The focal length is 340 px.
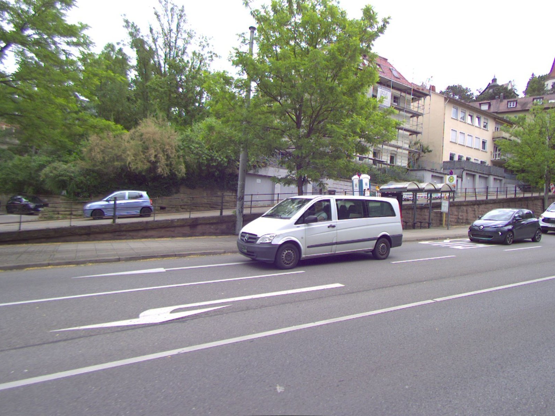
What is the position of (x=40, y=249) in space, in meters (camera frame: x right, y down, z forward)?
(-6.95, 1.17, 10.25)

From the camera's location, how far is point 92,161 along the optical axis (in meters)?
20.3

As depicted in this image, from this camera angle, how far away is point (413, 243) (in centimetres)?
1368

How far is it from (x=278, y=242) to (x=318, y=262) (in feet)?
4.54

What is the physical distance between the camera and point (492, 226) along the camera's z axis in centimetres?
1476

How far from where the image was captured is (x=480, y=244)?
13516 millimetres

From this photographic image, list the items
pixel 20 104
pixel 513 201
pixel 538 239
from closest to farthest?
pixel 20 104, pixel 538 239, pixel 513 201

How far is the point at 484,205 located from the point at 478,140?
81.2 ft

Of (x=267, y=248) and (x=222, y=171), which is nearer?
(x=267, y=248)

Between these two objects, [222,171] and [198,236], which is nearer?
[198,236]

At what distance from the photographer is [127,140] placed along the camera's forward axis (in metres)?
20.3

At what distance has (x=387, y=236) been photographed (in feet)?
34.5

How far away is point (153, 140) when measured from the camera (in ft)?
72.1

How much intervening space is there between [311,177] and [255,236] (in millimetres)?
6442

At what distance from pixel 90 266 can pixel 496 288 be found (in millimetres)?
9065

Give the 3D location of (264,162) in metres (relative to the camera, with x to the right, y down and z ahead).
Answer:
(-0.99, -3.34, 26.36)

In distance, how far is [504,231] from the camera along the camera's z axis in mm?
14738

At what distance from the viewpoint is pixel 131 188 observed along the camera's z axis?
2219 cm

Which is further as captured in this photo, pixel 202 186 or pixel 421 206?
pixel 202 186

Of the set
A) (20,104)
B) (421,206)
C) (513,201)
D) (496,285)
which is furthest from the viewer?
(513,201)

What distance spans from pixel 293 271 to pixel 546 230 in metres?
19.9

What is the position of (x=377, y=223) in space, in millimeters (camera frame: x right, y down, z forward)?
(3037, 443, 10213)

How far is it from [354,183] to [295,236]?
20616 mm
